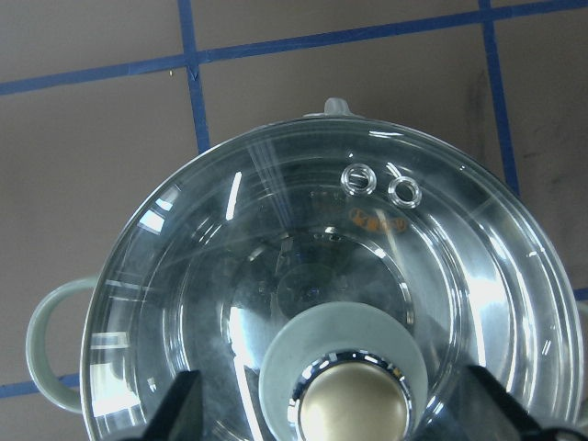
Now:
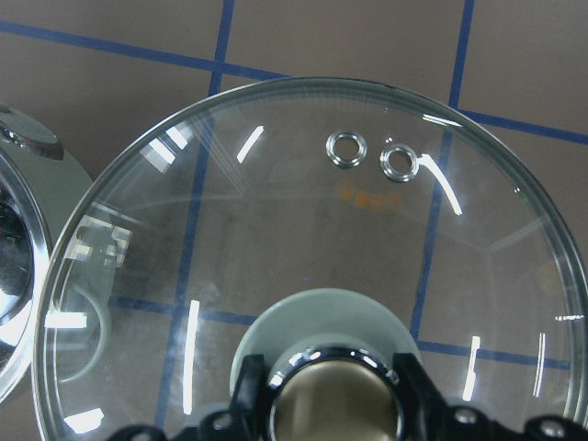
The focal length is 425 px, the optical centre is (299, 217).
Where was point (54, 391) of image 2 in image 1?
out of view
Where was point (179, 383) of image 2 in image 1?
out of view
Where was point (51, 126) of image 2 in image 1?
hidden
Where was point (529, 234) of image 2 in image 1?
out of view
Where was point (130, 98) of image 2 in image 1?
[403, 82]
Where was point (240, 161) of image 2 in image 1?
out of view
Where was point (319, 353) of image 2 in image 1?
out of view
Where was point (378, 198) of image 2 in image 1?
out of view
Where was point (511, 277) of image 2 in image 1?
out of view
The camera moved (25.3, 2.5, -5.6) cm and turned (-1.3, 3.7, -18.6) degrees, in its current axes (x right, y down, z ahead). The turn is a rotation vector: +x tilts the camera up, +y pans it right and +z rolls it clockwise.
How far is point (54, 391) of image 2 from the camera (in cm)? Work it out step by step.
Match in image 1: out of view, so can't triangulate
Estimated depth: about 18.1 cm
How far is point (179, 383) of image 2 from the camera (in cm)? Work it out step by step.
Match in image 1: out of view, so can't triangulate
Estimated depth: about 21.6 cm
